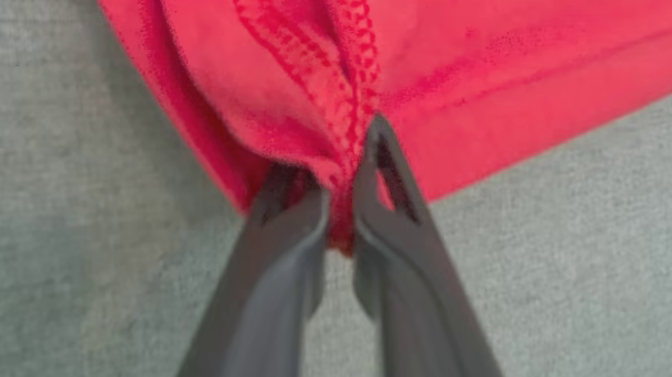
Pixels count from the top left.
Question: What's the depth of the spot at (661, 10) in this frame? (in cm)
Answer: Depth: 19.9 cm.

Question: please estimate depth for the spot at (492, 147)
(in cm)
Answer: The depth is 15.9 cm.

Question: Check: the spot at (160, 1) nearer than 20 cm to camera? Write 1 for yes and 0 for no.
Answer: 1

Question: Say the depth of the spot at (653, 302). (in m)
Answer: About 0.213 m.

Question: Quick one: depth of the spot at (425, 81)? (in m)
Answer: 0.141 m or so.

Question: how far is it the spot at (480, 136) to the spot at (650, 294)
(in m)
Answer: roughly 0.100 m

